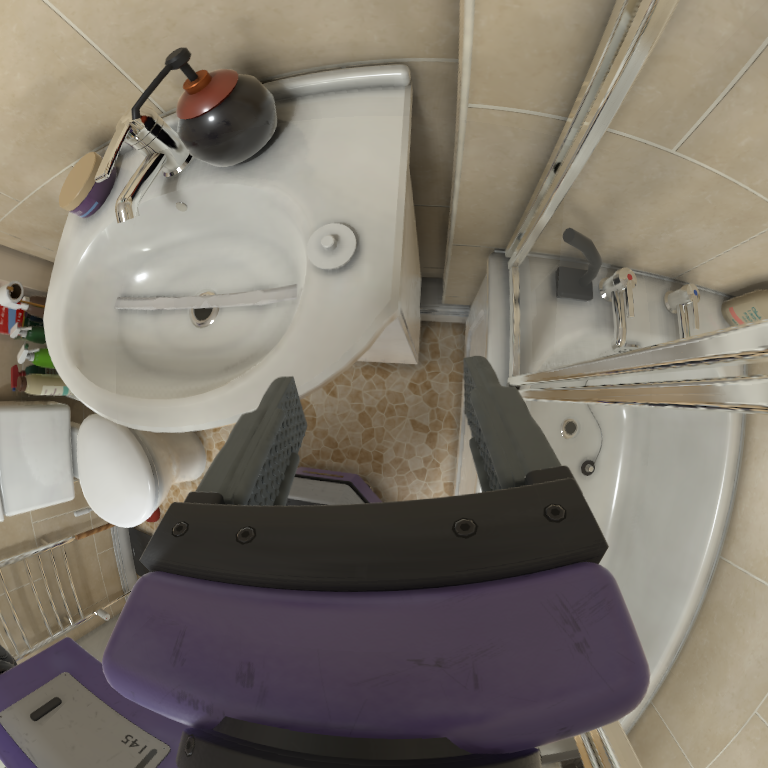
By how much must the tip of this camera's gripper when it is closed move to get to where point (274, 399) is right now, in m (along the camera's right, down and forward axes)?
(-0.042, 0.002, -0.021)

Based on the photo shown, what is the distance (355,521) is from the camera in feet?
0.204

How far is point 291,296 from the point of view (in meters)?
0.377

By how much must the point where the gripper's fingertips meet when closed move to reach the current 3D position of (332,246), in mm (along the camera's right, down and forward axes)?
(-41, -118, 111)

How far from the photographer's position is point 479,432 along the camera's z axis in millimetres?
120

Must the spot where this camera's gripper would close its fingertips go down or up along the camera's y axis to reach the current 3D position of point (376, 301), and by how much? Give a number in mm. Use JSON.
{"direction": "up", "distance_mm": 72}

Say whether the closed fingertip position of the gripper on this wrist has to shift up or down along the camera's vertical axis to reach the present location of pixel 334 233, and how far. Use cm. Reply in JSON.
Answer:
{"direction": "up", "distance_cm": 13.4}

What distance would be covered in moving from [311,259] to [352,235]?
0.133 ft

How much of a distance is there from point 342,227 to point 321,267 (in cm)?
4.0

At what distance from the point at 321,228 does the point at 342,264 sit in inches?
1.66

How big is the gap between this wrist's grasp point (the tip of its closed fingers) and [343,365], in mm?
132

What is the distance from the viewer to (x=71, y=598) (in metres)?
0.872

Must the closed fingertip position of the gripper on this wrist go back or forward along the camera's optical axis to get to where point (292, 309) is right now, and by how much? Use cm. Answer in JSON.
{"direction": "forward", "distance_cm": 22.3}

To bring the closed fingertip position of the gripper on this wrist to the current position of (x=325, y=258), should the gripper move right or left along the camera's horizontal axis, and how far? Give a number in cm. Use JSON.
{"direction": "left", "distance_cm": 4.8}

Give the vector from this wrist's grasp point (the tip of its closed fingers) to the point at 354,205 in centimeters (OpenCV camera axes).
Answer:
(-2.5, -16.5, 12.5)

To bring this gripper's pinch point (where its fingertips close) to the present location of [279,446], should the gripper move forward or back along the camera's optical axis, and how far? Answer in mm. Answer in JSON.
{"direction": "back", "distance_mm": 29}

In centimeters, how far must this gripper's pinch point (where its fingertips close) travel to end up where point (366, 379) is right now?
103.8

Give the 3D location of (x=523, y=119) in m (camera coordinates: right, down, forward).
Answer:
(0.138, -0.262, 0.247)

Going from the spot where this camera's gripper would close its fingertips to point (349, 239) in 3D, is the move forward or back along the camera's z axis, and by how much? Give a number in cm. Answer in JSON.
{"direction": "forward", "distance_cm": 11.7}

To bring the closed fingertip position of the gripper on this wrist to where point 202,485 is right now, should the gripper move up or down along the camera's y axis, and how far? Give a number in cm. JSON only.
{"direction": "down", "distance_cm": 2.6}
